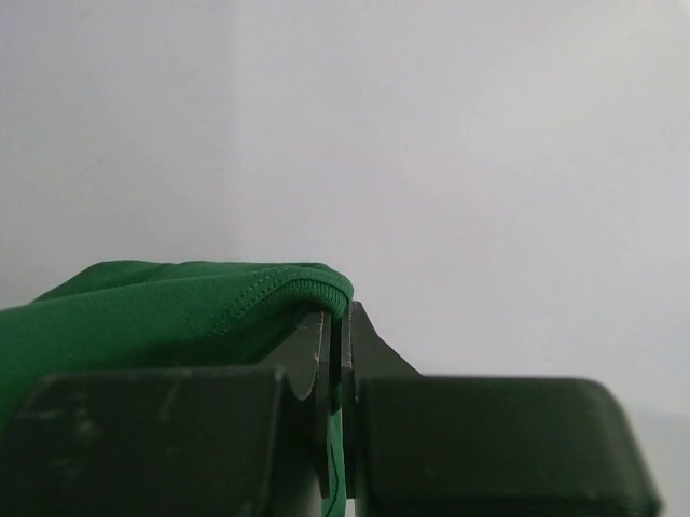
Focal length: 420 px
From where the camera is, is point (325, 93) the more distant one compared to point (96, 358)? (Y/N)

Y

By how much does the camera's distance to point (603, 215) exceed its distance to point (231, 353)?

~30.2 cm

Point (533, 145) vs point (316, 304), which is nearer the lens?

Point (316, 304)

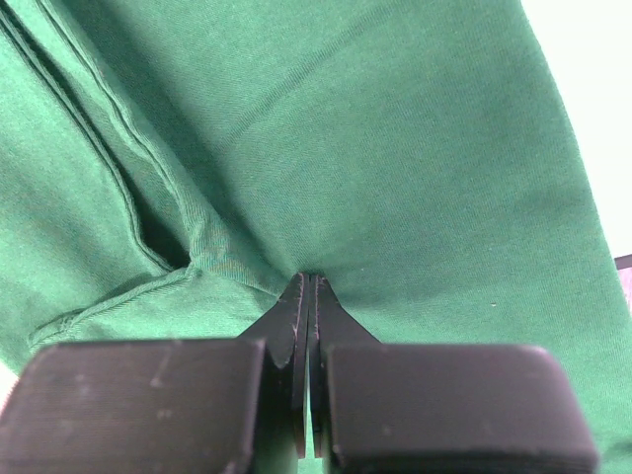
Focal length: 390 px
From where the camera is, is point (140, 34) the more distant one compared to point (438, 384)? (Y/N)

Y

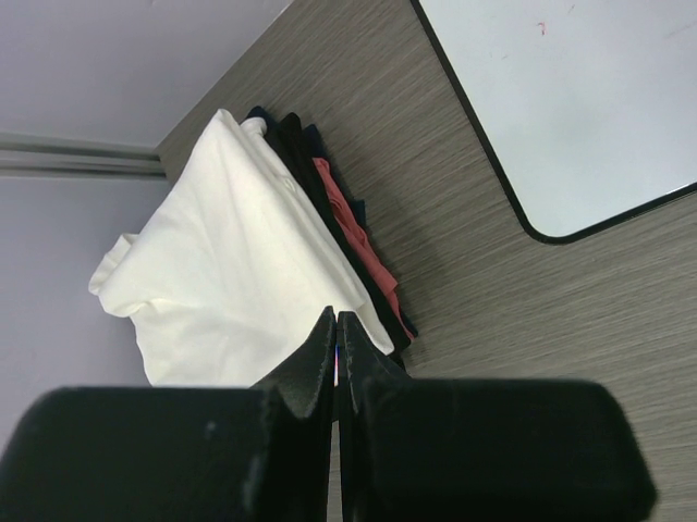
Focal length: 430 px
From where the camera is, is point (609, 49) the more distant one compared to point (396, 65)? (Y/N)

N

